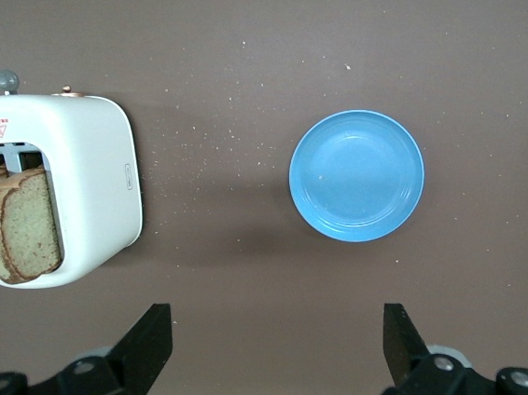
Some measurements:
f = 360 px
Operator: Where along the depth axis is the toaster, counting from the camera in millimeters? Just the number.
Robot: 427
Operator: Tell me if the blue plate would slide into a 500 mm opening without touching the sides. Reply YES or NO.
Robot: YES.
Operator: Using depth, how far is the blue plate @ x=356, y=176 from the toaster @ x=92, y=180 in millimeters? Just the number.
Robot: 354
